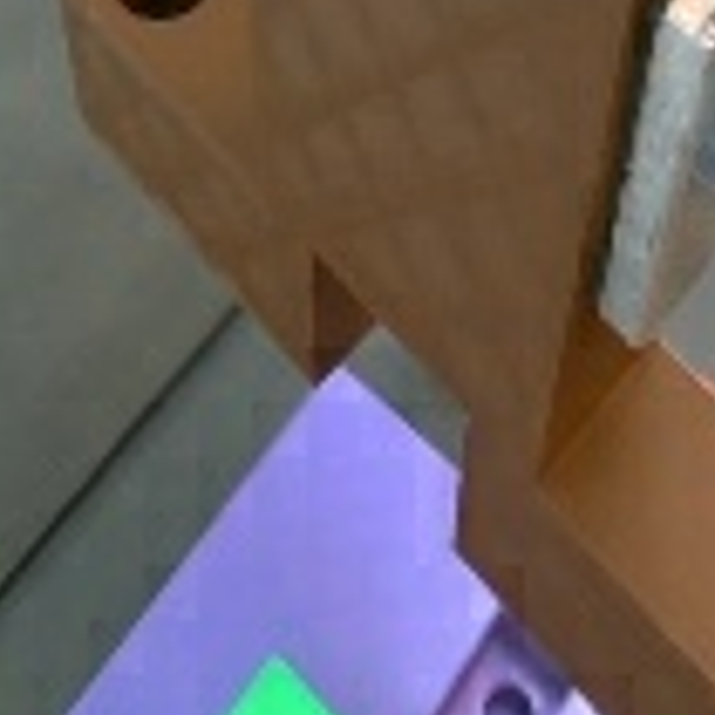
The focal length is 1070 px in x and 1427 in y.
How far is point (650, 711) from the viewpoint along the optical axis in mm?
166

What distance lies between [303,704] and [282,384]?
0.633 ft

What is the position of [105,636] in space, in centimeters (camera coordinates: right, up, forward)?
(-10.2, -8.5, 44.1)

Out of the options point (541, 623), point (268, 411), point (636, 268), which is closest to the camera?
point (636, 268)

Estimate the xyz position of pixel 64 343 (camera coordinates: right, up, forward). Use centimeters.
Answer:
(-12.4, 0.5, 45.9)

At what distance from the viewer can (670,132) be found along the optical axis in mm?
114

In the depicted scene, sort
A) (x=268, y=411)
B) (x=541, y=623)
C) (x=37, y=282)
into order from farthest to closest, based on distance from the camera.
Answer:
(x=268, y=411)
(x=37, y=282)
(x=541, y=623)

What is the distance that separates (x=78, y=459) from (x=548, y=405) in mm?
346

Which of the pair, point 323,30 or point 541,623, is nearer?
point 323,30

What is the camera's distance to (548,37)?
0.12 m

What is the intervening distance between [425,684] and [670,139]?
27.5cm

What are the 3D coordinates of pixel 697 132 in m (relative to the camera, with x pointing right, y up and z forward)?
(0.037, 0.018, 0.114)

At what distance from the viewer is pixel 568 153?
0.12 metres

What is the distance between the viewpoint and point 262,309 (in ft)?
0.70

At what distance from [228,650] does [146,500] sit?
105 millimetres

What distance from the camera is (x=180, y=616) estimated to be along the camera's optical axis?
385 mm

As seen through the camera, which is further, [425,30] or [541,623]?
[541,623]

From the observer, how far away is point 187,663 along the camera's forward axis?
376 millimetres

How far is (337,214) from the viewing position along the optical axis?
171 mm

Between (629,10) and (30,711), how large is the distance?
38.0 centimetres

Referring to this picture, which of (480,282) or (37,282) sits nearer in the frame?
(480,282)

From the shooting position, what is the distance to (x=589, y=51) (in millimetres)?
114
